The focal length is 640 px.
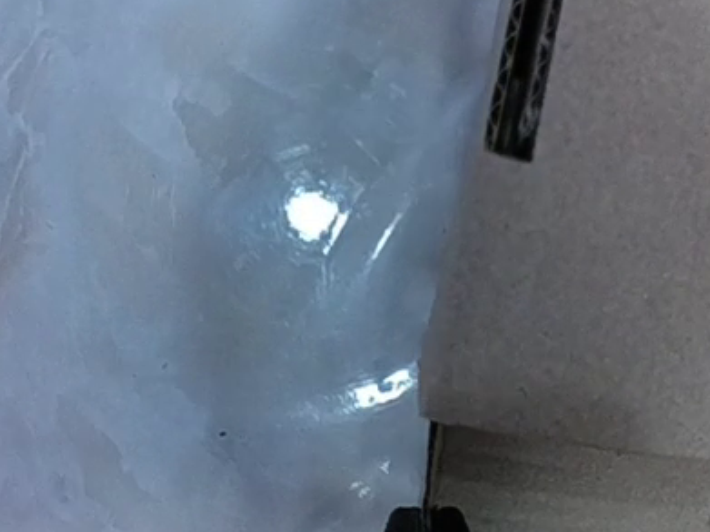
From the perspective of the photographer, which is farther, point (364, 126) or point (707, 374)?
point (364, 126)

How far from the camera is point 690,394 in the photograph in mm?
69

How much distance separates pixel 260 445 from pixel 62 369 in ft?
0.156

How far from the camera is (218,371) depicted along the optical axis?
0.419 ft

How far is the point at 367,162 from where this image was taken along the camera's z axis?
0.119 metres

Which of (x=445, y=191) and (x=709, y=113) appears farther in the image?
(x=445, y=191)

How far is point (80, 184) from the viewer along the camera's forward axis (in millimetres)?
127

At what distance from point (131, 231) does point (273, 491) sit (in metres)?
0.061

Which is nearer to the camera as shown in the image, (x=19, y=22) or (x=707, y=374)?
(x=707, y=374)

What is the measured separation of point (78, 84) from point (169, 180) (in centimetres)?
3.0

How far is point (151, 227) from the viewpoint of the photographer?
4.96 inches

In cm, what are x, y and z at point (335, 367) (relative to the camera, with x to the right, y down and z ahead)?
(-0.4, 2.0, 12.5)

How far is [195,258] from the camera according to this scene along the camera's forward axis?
12.6 cm

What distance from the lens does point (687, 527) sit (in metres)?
0.105

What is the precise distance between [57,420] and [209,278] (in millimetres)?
53

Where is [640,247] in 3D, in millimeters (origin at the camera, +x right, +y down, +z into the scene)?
(33, -2, 68)

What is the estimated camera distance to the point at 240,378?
127mm

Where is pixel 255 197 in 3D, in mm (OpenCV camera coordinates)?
(-19, -13, 123)

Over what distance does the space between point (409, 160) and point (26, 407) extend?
10.4 centimetres

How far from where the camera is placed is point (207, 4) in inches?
4.70

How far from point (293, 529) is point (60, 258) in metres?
0.076
